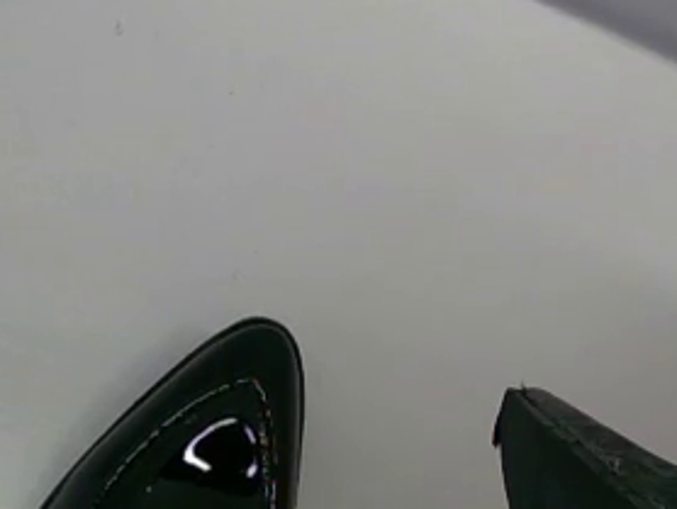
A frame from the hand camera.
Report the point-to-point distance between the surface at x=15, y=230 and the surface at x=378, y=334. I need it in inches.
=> 6.7
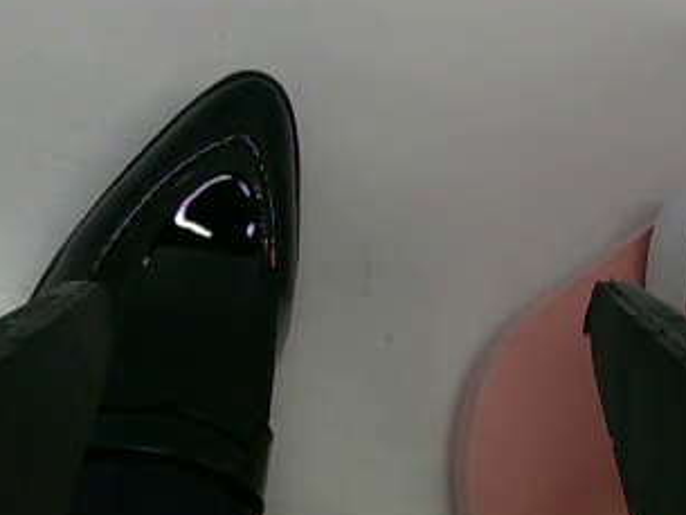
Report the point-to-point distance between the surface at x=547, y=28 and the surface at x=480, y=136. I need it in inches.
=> 2.9
